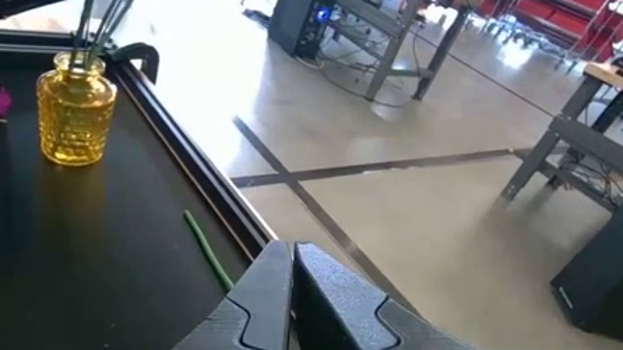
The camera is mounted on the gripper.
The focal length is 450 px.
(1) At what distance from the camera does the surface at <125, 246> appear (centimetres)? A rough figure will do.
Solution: It's roughly 38 cm from the lens.
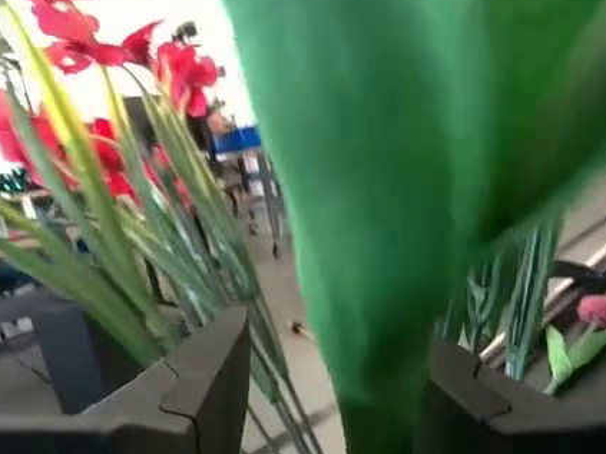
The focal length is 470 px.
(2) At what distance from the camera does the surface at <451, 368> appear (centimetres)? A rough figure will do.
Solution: It's roughly 7 cm from the lens.
